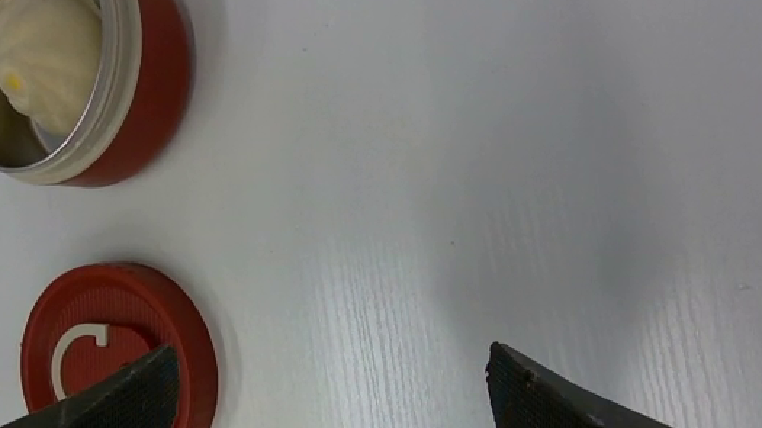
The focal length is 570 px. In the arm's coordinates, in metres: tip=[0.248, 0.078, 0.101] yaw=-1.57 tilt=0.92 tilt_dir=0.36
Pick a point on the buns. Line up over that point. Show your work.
Buns: at (42, 31)
Where the gripper would land: (424, 323)
Error right in the image ~ -0.130 m
Error up in the image ~ 0.116 m
Image right, in the arm's axes = (cos(yaw), sin(yaw)) = (cos(-1.57), sin(-1.57)) = (0.001, -1.000)
Image up, in the arm's axes = (-sin(yaw), cos(yaw)) = (1.000, 0.001)
Move = error right * image right + error up * image up = -0.130 * (0.001, -1.000) + 0.116 * (1.000, 0.001) = (0.116, 0.130) m
Target = tip + move = (0.248, 0.078) + (0.116, 0.130) = (0.364, 0.208) m
Distance to move = sqrt(0.116**2 + 0.130**2) = 0.174 m
Lined up already (within 0.02 m)? 0.174 >= 0.02, so no
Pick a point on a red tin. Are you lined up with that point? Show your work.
Red tin: at (158, 68)
Where the gripper would land: (424, 323)
Error right in the image ~ -0.109 m
Error up in the image ~ 0.110 m
Image right, in the arm's axes = (cos(yaw), sin(yaw)) = (cos(-1.57), sin(-1.57)) = (0.001, -1.000)
Image up, in the arm's axes = (-sin(yaw), cos(yaw)) = (1.000, 0.001)
Move = error right * image right + error up * image up = -0.109 * (0.001, -1.000) + 0.110 * (1.000, 0.001) = (0.110, 0.109) m
Target = tip + move = (0.248, 0.078) + (0.110, 0.109) = (0.358, 0.187) m
Distance to move = sqrt(0.110**2 + 0.109**2) = 0.155 m
Lined up (within 0.02 m)? 0.155 >= 0.02, so no
